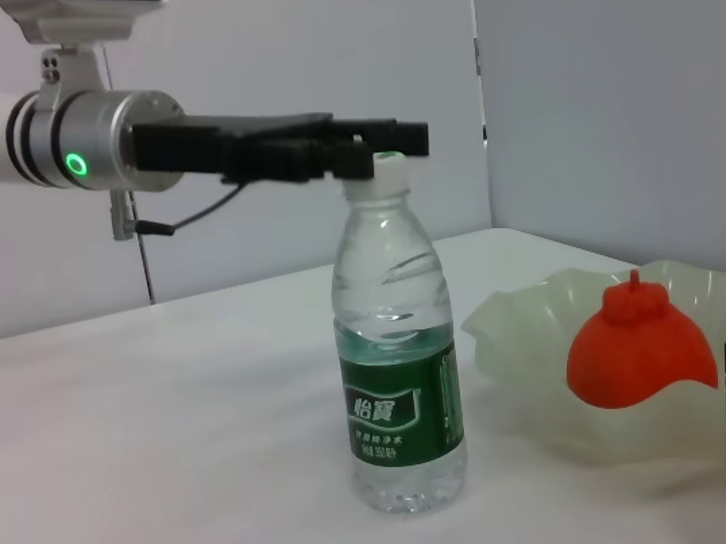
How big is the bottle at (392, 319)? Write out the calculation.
Actual size ≈ 17.9 cm
Endpoints: (375, 155), (413, 512)
Apparent size = √((413 - 375)² + (512 - 155)²) = 359 px
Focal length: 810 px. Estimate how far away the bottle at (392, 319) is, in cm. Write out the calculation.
Depth = focal length · actual size / apparent size = 810 · 17.9 / 359 = 40.4 cm
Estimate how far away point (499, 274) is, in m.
0.812
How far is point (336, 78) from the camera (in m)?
0.883
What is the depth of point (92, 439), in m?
0.535
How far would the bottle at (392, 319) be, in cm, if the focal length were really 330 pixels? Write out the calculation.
Depth = focal length · actual size / apparent size = 330 · 17.9 / 359 = 16.5 cm
